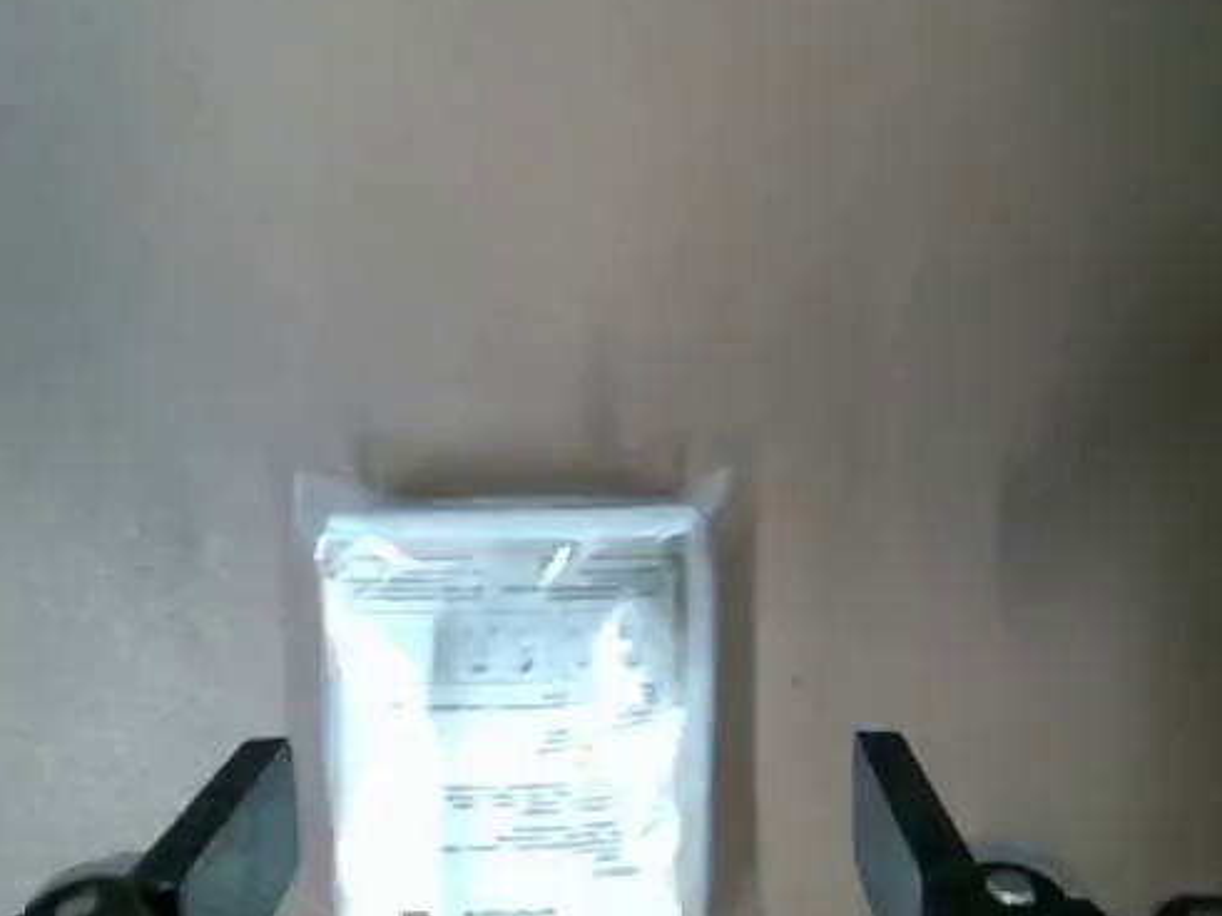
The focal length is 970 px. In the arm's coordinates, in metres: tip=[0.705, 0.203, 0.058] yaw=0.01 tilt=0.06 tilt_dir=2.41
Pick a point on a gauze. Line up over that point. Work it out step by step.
Gauze: at (513, 740)
Where the gripper would land: (600, 667)
Gap right in the picture ≈ -0.017 m
Gap up in the picture ≈ -0.015 m
Picture right, in the arm's axes = (cos(yaw), sin(yaw)) = (cos(0.01), sin(0.01)) = (1.000, 0.010)
Picture up, in the arm's axes = (-sin(yaw), cos(yaw)) = (-0.010, 1.000)
Move = gap right · picture right + gap up · picture up = -0.017 · (1.000, 0.010) + (-0.015) · (-0.010, 1.000) = (-0.017, -0.015) m
New position = tip + move = (0.705, 0.203) + (-0.017, -0.015) = (0.688, 0.188) m
Distance to move = √((-0.017)² + (-0.015)²) = 0.023 m
Lined up before the move (within 0.02 m)? 0.023 ≥ 0.02, so no
